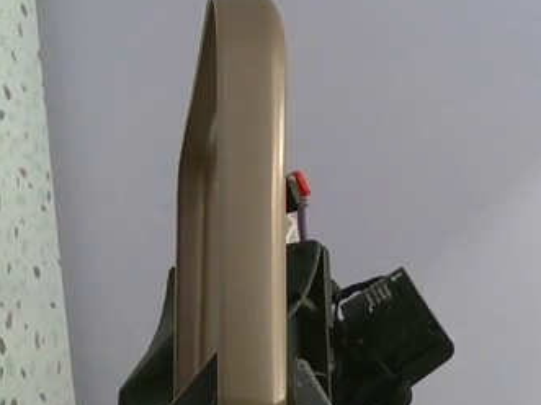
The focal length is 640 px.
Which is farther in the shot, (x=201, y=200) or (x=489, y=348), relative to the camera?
(x=489, y=348)

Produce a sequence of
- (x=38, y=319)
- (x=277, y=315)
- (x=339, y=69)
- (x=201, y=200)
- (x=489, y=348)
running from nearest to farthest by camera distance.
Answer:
1. (x=277, y=315)
2. (x=201, y=200)
3. (x=38, y=319)
4. (x=489, y=348)
5. (x=339, y=69)

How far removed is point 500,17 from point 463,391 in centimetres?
51.5

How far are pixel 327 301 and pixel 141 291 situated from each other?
54.4 cm

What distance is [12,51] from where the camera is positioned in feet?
2.502

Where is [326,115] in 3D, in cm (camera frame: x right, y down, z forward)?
(7.7, -11.8, 88.6)

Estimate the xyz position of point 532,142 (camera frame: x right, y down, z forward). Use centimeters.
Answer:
(35.8, -8.1, 86.6)

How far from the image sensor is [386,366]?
1.400 ft

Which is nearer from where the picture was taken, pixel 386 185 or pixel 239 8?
pixel 239 8

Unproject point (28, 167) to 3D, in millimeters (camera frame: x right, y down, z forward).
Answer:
(-284, -40, 765)

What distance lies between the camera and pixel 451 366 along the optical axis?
0.830m

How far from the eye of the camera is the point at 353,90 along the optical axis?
88.8 cm

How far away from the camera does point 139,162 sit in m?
0.881

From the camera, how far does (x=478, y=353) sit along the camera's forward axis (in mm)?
834

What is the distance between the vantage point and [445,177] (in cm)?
86.7

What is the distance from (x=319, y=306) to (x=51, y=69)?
2.203 feet

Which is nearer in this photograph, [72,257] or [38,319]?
[38,319]

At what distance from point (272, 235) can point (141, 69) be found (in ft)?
2.705

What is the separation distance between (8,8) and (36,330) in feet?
1.228

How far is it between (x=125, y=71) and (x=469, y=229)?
0.517m

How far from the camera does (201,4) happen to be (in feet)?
2.977

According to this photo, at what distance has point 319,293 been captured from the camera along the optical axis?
35.7cm

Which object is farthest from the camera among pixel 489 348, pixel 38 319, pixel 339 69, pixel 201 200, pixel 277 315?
pixel 339 69
